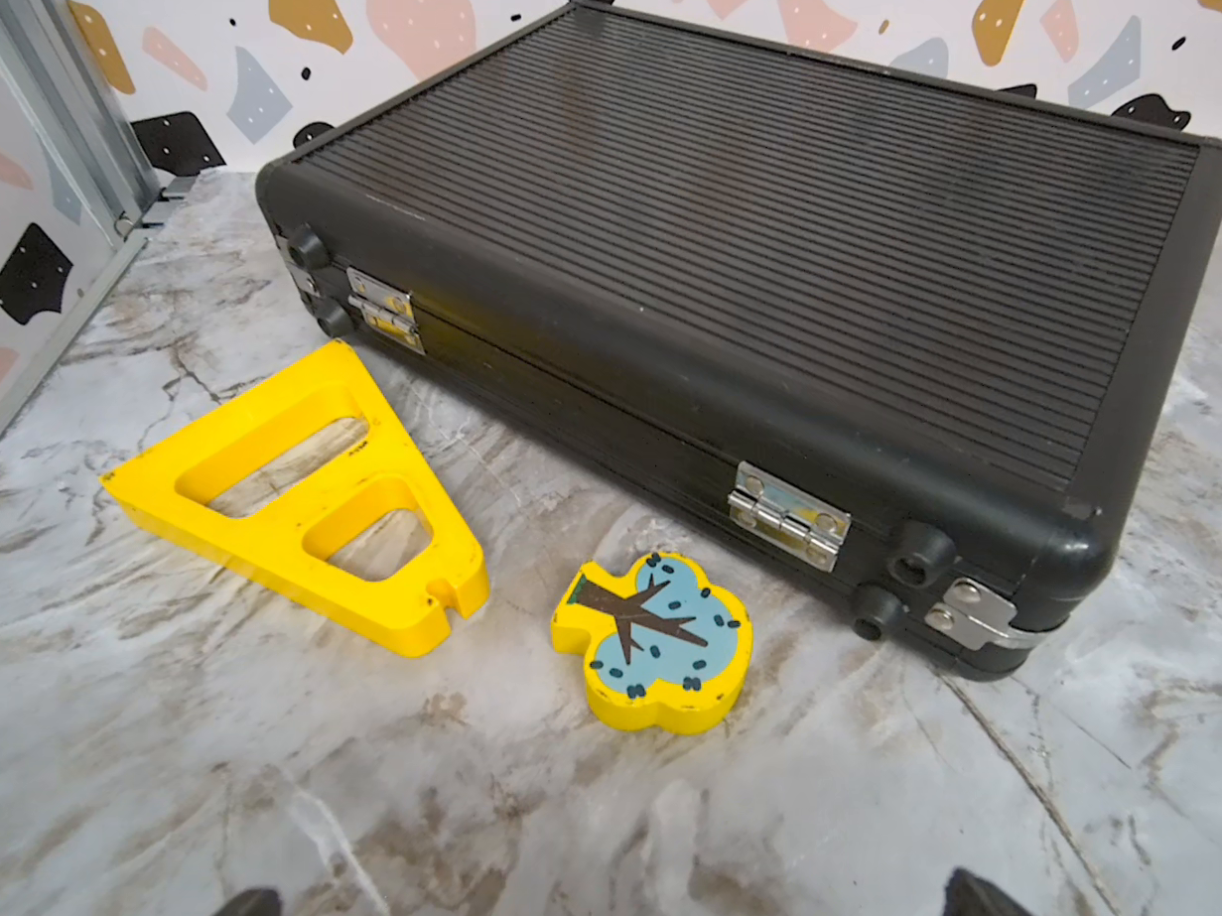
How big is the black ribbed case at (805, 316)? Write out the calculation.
Physical size ≈ 28.9 cm
Opposite edges: (287, 154), (1155, 426)
Size in pixels = sqrt((1155 - 287)^2 + (426 - 154)^2) = 910 px
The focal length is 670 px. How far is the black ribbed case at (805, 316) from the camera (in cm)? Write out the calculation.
Distance from the camera = focal length * physical size / size in pixels = 670 * 28.9 / 910 = 21.3 cm
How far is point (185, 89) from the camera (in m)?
0.387
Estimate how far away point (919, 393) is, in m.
0.174
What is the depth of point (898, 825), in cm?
16.9
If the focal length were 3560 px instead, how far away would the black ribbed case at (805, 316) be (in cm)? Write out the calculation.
Distance from the camera = focal length * physical size / size in pixels = 3560 * 28.9 / 910 = 113.1 cm
